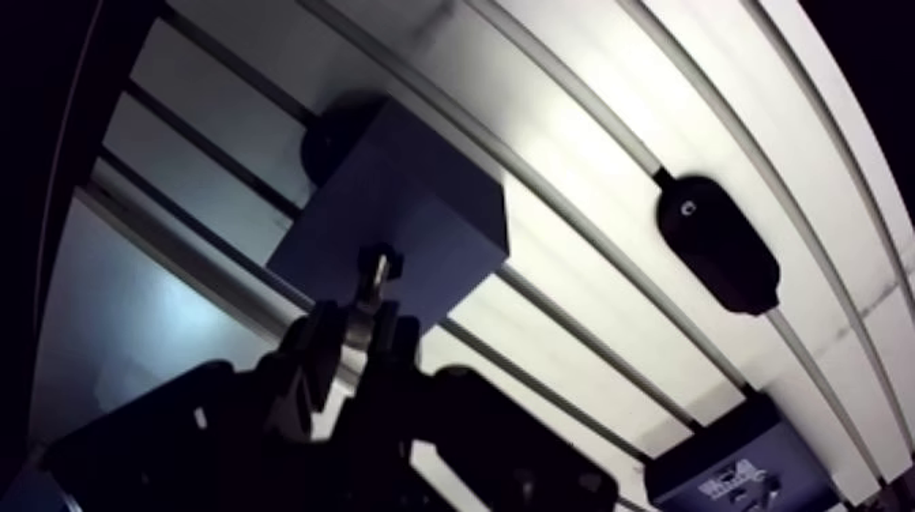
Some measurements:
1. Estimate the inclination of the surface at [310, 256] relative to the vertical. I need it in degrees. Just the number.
89
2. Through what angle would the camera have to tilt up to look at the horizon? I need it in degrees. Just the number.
60
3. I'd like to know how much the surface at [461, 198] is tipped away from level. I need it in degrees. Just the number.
89
